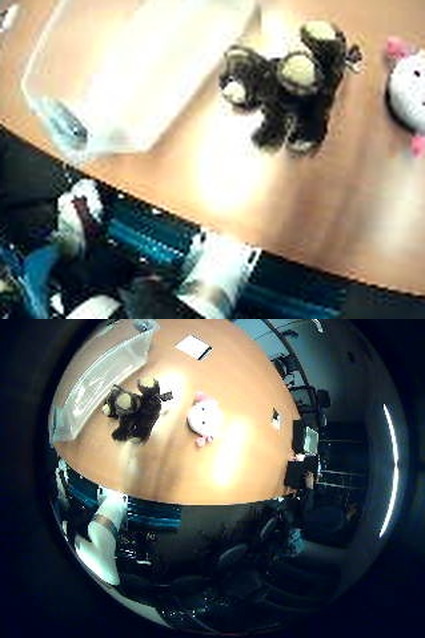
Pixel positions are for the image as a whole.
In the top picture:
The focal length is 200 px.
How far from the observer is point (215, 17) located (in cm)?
24.7

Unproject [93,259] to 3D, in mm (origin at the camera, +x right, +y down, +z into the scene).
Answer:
(-355, 311, 490)

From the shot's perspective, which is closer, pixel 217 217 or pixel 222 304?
pixel 222 304

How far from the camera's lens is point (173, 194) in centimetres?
38.8

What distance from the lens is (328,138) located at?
1.056ft

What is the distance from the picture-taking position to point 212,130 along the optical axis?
37.0 centimetres

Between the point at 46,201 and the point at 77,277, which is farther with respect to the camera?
the point at 46,201

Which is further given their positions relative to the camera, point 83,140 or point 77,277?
point 77,277

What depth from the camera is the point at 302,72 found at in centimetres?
20.3

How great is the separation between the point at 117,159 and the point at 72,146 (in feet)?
0.581

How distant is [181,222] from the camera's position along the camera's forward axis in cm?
42.9

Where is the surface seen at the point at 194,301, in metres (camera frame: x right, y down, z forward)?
(-0.017, 0.189, 0.225)

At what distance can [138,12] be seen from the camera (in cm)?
39.7

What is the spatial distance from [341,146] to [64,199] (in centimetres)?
133.8

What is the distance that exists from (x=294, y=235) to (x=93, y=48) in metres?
0.573

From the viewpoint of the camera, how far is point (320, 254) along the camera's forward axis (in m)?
0.322

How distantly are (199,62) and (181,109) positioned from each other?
0.326 ft
